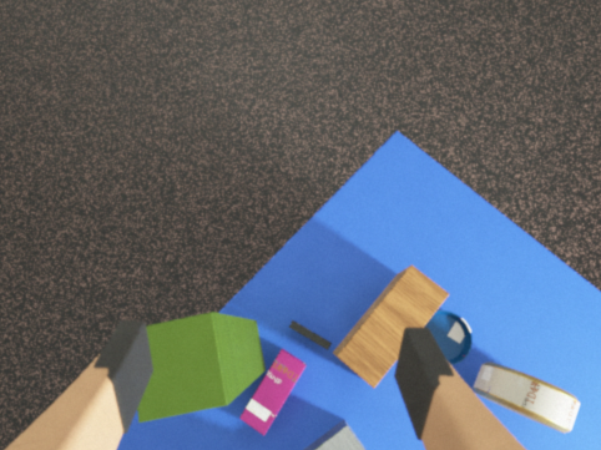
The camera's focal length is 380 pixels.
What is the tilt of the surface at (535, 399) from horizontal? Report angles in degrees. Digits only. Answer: 15
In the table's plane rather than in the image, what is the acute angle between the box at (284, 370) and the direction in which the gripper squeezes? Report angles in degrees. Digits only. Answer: 59
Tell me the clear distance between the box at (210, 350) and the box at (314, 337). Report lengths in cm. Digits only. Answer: 3.7
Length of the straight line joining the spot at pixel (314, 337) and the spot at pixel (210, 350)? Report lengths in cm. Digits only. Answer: 20.5
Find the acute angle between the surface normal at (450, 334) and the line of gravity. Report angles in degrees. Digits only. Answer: 0
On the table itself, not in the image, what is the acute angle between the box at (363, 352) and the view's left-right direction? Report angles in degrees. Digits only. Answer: 50
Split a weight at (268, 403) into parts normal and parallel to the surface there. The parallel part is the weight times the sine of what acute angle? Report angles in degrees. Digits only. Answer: 0
